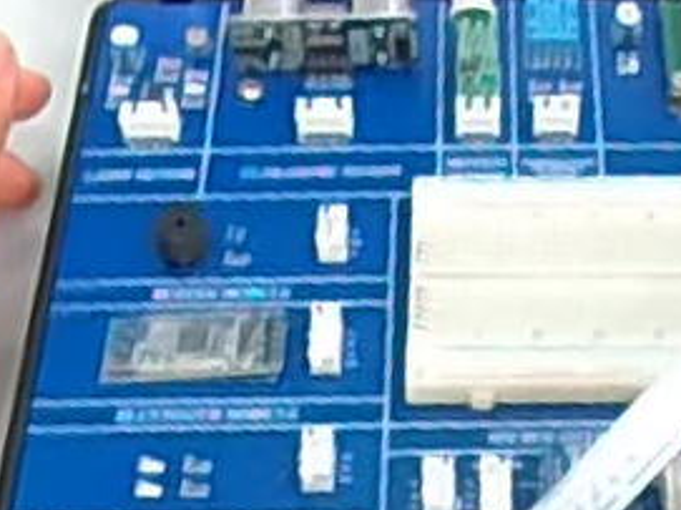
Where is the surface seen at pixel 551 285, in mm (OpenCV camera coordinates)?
(45, 6, 353)

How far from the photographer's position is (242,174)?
38.9 centimetres

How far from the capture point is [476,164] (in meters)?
0.39

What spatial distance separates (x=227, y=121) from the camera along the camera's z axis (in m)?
0.40

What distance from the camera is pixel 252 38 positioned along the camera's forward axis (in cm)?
39.3

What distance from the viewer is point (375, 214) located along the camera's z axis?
376 millimetres

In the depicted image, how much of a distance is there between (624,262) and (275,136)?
91 millimetres

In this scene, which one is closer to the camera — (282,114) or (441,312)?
(441,312)

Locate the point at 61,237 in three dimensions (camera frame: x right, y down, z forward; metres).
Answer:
(-0.063, -0.004, 0.381)

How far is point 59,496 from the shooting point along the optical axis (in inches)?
13.51

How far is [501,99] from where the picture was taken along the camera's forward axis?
391 millimetres

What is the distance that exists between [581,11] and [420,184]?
6.9 cm

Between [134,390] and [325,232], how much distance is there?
0.05 metres

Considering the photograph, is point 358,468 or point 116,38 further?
point 116,38

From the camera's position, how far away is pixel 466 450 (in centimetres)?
33.8

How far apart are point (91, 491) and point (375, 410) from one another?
0.06 m

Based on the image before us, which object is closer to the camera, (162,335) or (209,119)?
(162,335)

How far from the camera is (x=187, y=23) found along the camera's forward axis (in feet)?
1.36

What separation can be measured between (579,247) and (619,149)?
3.9 cm

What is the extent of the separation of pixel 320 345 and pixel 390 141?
0.06m

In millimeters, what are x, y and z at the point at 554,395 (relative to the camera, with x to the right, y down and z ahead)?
(44, 29, 342)
